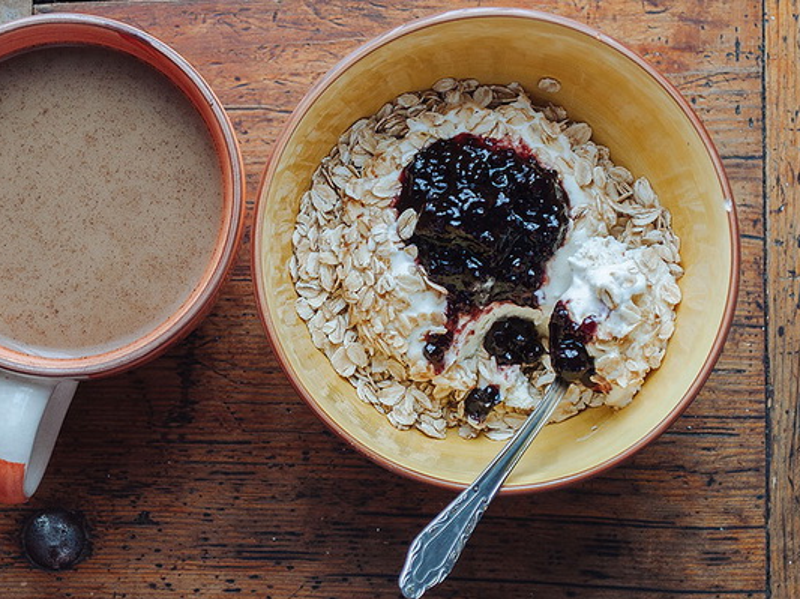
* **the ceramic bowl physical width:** 0.15 m
